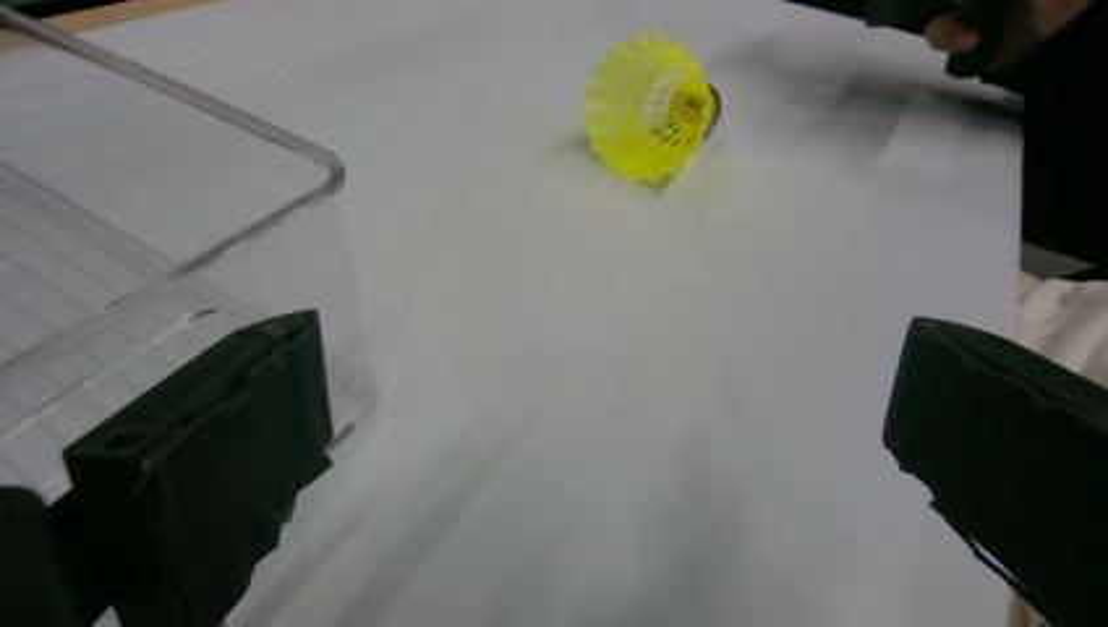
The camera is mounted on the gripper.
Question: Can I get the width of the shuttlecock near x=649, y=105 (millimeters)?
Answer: 65 millimeters

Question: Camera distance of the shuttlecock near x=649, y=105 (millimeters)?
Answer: 280 millimeters

